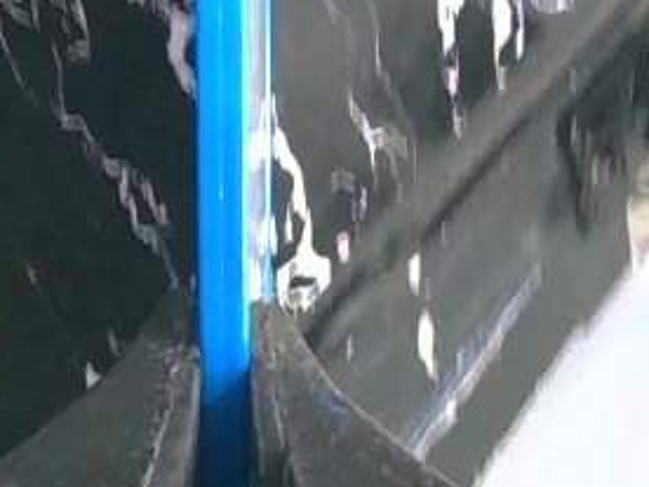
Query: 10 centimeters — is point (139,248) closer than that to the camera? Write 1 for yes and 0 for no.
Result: 0
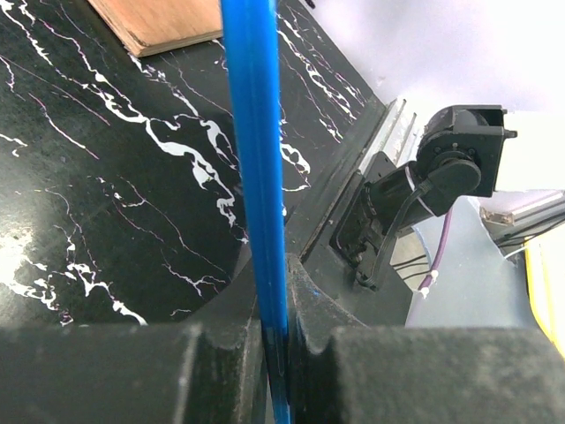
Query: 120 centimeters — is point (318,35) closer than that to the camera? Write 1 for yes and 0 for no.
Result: 1
